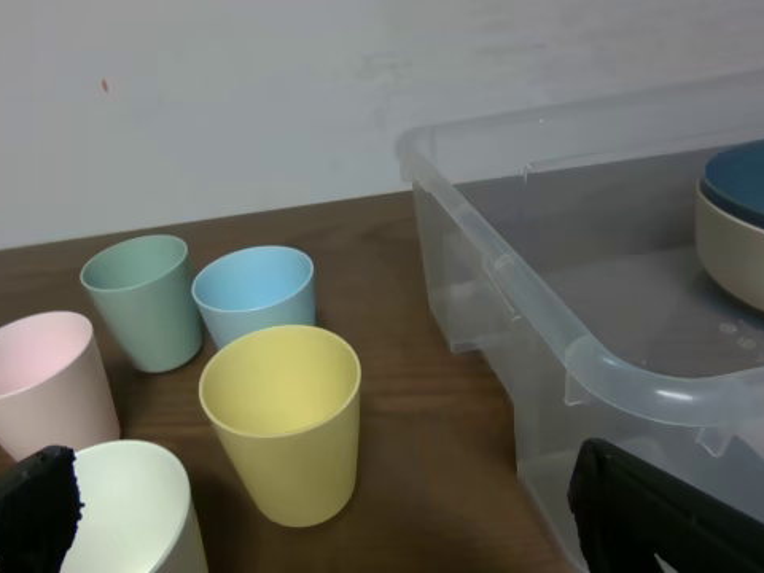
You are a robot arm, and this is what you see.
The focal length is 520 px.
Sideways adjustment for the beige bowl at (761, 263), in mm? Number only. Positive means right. 271
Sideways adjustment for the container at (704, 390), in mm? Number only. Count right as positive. 109
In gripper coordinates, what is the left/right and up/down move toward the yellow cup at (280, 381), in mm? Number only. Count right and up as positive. -18, -99
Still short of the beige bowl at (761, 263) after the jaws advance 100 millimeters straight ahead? Yep.
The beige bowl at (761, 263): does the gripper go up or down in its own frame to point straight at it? down
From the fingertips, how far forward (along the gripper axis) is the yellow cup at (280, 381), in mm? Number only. 162
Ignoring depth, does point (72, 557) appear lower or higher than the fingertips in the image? Lower.
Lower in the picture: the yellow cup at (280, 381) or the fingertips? The fingertips.
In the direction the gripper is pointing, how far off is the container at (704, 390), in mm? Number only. 45
